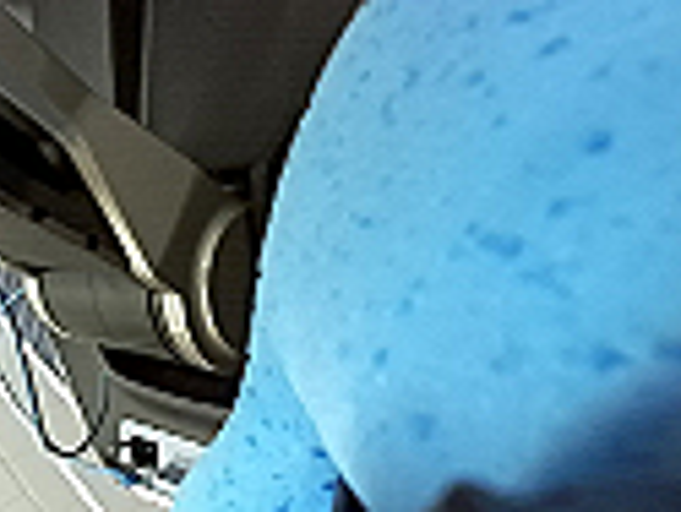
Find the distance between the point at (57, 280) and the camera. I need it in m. 0.329 metres.
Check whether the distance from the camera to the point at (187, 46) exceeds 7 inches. Yes.
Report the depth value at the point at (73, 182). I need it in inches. 9.9 inches.
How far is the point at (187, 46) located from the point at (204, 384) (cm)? 30.3 centimetres.
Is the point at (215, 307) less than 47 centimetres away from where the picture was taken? Yes.
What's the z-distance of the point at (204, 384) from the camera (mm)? 414 millimetres.
